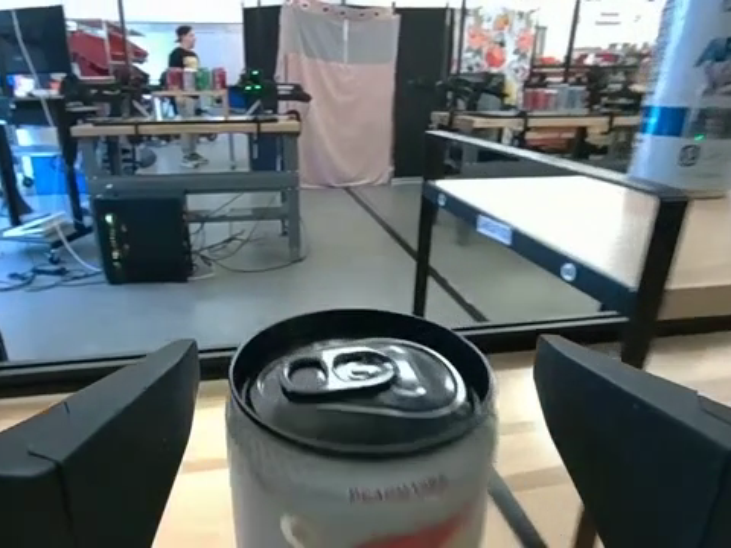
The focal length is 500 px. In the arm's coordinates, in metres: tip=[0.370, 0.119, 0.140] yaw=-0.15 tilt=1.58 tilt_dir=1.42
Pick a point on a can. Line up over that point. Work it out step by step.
Can: pixel (361, 442)
Spot straight below the gripper: (365, 365)
Gap right in the picture: about -0.003 m
Gap up in the picture: about -0.022 m
Picture right, in the arm's axes = (cos(yaw), sin(yaw)) = (cos(-0.15), sin(-0.15)) = (0.989, -0.149)
Picture up, in the arm's axes = (-sin(yaw), cos(yaw)) = (0.149, 0.989)
Move = gap right * picture right + gap up * picture up = -0.003 * (0.989, -0.149) + (-0.022) * (0.149, 0.989) = (-0.006, -0.021) m
Goal = tip + move = (0.370, 0.119) + (-0.006, -0.021) = (0.364, 0.098) m
Distance to move = sqrt((-0.006)^2 + (-0.021)^2) = 0.022 m
Lined up already (within 0.02 m)? 0.022 >= 0.02, so no
